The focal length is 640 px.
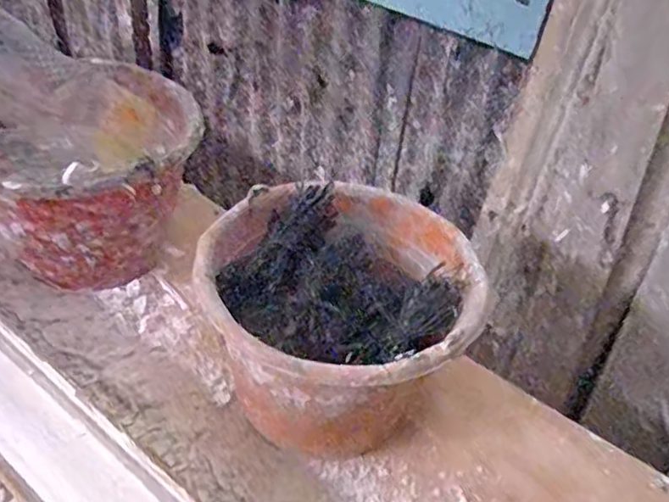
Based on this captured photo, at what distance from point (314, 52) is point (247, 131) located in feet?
0.95

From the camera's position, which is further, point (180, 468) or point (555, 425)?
point (555, 425)

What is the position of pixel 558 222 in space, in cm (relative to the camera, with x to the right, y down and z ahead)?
(28.7, -3.6, 82.5)

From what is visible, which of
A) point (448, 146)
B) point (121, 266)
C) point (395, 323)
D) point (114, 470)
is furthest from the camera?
point (448, 146)

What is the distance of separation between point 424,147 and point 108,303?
0.69 meters

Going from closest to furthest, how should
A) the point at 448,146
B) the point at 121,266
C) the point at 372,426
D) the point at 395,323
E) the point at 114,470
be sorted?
the point at 114,470 → the point at 395,323 → the point at 372,426 → the point at 121,266 → the point at 448,146

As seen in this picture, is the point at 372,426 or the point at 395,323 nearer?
the point at 395,323

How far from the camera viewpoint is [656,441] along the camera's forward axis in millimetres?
853

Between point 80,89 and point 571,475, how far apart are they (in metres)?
0.68

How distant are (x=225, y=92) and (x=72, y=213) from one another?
0.87m

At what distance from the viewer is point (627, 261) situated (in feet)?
2.67

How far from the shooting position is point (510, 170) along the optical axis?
0.86 metres

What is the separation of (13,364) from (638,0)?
0.74 m

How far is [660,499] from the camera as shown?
657 mm

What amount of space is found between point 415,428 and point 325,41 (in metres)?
0.81

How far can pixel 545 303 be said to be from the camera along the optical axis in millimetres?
886

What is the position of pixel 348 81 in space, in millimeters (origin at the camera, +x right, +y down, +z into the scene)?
(28, -330, 1246)

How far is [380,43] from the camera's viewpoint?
116.2 cm

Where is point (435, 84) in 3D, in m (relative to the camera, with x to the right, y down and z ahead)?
(0.183, -0.303, 1.164)

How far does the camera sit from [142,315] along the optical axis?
78.5cm

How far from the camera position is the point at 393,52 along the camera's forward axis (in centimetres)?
116.2

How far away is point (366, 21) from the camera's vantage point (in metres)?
1.15

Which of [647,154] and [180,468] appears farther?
[647,154]
